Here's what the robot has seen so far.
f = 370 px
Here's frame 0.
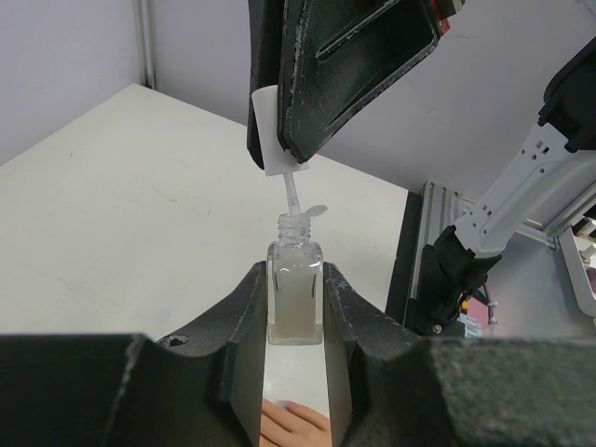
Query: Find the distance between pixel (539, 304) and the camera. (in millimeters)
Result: 680
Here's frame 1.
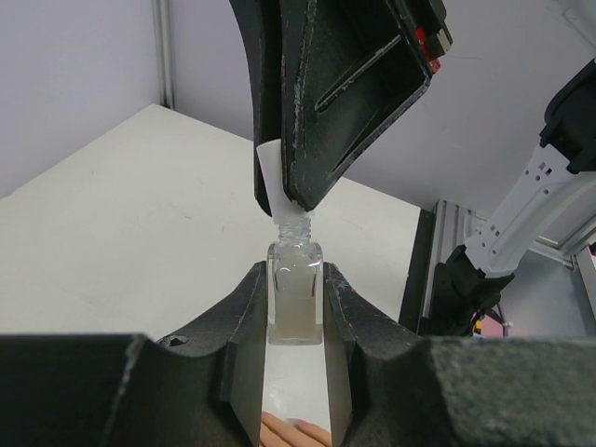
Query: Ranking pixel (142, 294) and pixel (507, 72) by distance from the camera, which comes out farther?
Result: pixel (507, 72)
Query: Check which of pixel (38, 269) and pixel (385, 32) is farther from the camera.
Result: pixel (38, 269)
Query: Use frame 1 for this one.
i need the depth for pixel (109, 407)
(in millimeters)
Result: 30
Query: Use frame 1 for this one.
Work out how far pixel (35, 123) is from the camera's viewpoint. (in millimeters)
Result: 631
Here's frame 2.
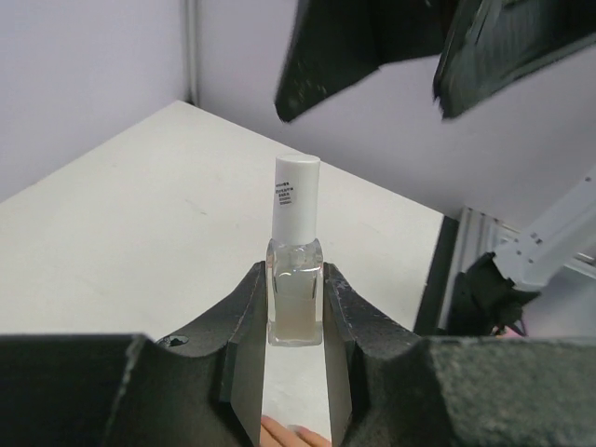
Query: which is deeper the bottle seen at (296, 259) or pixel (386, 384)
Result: bottle seen at (296, 259)
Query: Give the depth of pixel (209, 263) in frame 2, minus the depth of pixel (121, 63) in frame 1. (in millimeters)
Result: -166
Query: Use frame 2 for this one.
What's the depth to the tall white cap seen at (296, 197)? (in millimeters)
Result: 127
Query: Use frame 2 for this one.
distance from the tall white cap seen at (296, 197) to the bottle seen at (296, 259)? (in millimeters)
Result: 21
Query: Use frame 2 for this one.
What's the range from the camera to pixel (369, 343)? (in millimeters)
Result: 73
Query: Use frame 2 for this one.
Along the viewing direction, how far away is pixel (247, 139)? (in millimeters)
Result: 850
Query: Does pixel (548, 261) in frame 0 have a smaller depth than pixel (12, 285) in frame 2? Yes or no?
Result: No
